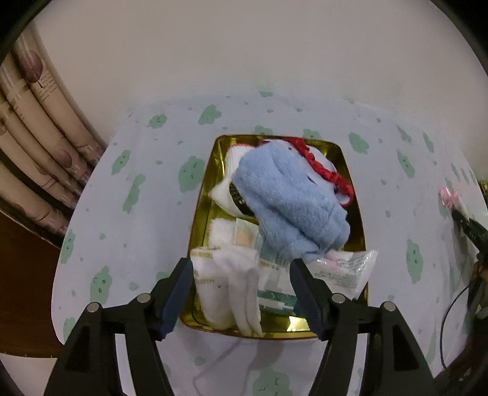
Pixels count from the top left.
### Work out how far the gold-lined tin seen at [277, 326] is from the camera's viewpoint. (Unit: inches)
The gold-lined tin seen at [277, 326] sits about 6in away.

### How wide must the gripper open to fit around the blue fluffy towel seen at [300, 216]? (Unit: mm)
roughly 59mm

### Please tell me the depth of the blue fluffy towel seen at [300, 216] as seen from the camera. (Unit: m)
Somewhere near 0.13m.

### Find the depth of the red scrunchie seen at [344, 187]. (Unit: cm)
The depth is 18cm.

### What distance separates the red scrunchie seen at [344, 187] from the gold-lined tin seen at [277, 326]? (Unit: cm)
I'd say 16cm.

